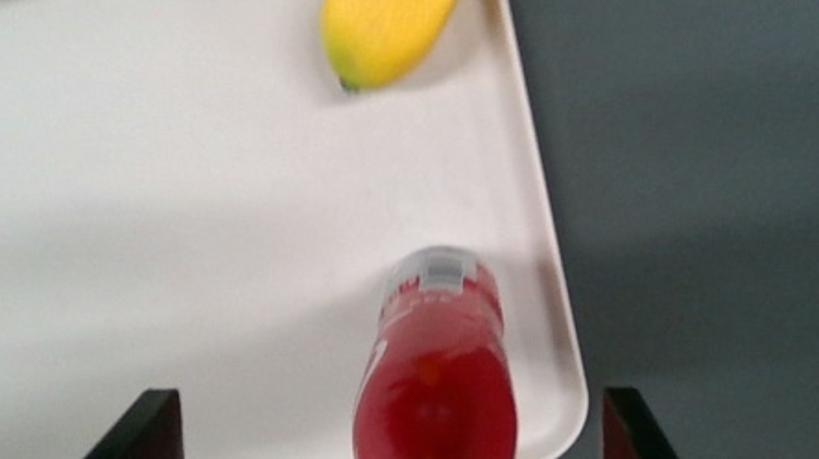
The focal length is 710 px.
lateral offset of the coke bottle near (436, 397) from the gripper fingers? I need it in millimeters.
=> 12 millimeters to the right
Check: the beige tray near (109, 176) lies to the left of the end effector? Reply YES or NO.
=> YES
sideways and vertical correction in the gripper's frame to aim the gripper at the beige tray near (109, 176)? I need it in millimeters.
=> 137 millimeters to the left, 23 millimeters up
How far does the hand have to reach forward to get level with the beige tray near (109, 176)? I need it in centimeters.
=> 17.2 centimeters
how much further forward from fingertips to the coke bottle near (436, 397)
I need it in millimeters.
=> 40 millimeters
